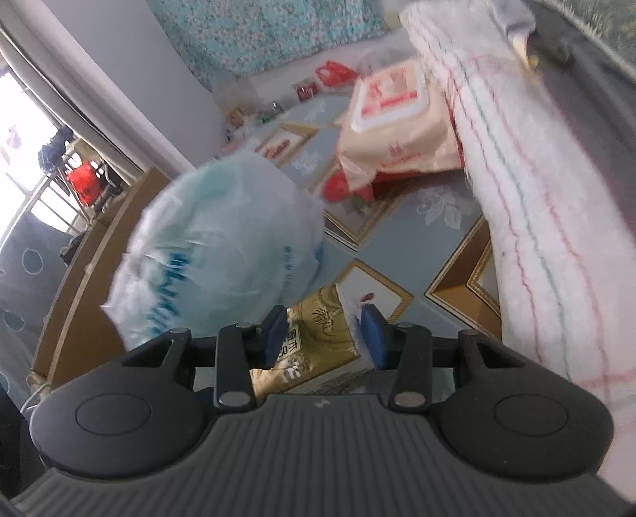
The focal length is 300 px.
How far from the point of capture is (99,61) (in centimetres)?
98.1

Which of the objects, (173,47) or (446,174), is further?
(173,47)

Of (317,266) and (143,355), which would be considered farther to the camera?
(317,266)

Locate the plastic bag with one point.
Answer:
(218,245)

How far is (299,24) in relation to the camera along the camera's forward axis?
4.222ft

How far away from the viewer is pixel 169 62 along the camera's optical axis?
4.587ft

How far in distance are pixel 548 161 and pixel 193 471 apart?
0.181 meters

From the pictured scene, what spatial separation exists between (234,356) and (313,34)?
5.656 feet

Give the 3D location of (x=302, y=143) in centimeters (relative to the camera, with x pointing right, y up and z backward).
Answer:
(-2.8, 14.1, -40.3)

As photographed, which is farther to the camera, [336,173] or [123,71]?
[123,71]

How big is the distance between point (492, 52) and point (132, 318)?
372mm

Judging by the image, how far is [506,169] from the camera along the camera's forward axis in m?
0.134

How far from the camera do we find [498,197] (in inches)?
5.37

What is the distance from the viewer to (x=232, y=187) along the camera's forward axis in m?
0.212

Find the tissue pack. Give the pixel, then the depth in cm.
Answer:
(318,337), 12.2 cm

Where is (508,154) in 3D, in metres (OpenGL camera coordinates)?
(0.103, 0.050, -0.136)

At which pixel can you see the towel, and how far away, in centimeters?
(517, 199), 12.4 centimeters

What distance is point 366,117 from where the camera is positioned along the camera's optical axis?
0.823 feet

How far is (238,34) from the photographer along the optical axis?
1.346m

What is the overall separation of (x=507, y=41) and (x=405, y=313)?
257mm
